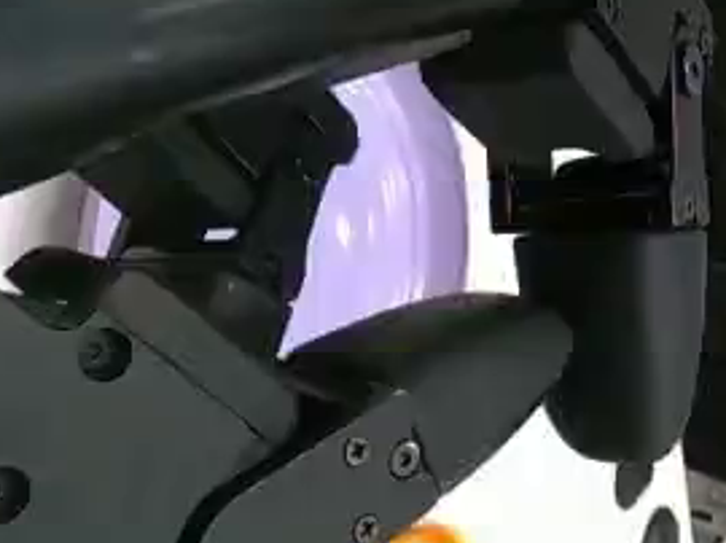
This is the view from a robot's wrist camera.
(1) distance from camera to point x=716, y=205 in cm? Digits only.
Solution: 96.9
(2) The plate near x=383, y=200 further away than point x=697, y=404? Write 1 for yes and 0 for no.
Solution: 0
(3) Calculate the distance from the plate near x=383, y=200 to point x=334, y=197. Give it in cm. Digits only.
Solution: 3.0
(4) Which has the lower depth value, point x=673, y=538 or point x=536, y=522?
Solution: point x=536, y=522
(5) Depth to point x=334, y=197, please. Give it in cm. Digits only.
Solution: 42.3
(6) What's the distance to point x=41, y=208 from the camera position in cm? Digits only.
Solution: 33.0
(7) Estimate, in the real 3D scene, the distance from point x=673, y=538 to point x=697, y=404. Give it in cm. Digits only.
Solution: 36.3
